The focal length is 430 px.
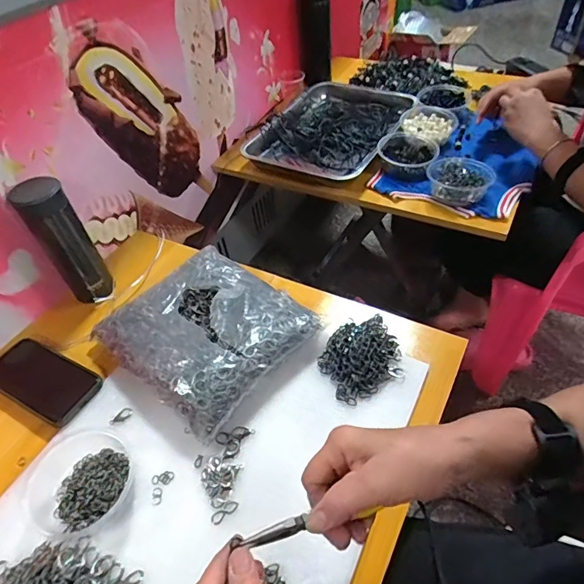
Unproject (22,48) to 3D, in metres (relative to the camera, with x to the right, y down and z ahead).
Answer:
(-0.347, -0.313, 0.577)

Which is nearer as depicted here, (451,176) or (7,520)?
(7,520)

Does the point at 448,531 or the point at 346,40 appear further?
the point at 346,40

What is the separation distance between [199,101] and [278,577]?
804mm

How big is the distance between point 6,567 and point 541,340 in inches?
45.70

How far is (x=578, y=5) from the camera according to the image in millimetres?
1460

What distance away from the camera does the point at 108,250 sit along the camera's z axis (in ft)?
2.56

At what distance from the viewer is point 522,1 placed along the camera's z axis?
1670 mm

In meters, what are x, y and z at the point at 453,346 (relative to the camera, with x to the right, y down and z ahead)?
(0.223, 0.076, 0.589)

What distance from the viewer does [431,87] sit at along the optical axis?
3.122 ft

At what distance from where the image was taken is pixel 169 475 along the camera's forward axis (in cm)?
49.2

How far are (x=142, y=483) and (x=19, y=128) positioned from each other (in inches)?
19.40

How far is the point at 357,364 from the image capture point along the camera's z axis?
550mm

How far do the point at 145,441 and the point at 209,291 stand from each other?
0.23 meters

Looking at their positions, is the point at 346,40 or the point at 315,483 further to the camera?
the point at 346,40

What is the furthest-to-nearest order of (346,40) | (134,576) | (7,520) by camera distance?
(346,40)
(7,520)
(134,576)

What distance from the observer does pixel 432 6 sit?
1.79 meters

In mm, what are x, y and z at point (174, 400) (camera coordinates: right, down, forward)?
(-140, 130, 514)

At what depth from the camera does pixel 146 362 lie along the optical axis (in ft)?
1.81

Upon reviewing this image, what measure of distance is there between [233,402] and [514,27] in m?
1.94

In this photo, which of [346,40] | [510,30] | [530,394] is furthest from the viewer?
[510,30]

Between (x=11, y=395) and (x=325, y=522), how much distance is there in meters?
0.49

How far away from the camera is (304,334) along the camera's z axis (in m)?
0.58
